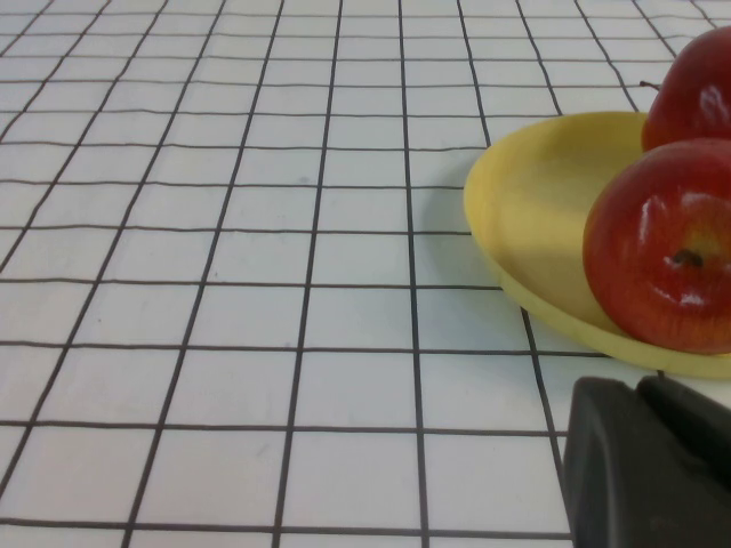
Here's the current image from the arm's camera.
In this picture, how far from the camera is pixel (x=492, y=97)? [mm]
About 450 millimeters
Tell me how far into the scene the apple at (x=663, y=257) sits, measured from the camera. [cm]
About 24.9 centimeters
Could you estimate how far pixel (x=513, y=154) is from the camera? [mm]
About 374 millimeters
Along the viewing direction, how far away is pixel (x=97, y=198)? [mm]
About 376 millimeters
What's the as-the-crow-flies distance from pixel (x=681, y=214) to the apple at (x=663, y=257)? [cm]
About 1.6 centimeters
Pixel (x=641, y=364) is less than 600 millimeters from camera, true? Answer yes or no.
Yes
